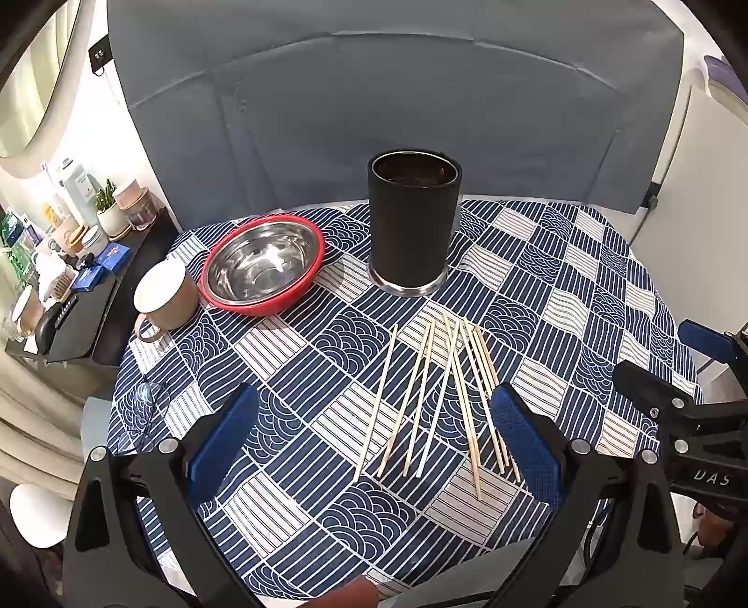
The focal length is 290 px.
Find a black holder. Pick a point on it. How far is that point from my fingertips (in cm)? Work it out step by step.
Where the fingertips would meet: at (371, 379), depth ≈ 13.1 cm
Black holder: at (414, 186), depth ≈ 26.8 cm
Ahead = object depth - fingertip depth = 26.8 - 13.1 = 13.7 cm
Right of the fingertips ≈ 4.2 cm
Down from the fingertips ≈ -15.2 cm
Total distance = √(ahead² + right² + down²) = √(13.7² + 4.2² + (-15.2)²) = 20.9 cm
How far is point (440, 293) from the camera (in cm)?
39.1
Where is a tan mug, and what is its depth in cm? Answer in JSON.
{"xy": [167, 296], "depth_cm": 31.8}
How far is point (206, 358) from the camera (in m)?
0.330
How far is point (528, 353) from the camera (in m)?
0.327
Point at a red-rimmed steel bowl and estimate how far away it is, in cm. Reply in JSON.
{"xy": [261, 269], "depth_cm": 40.8}
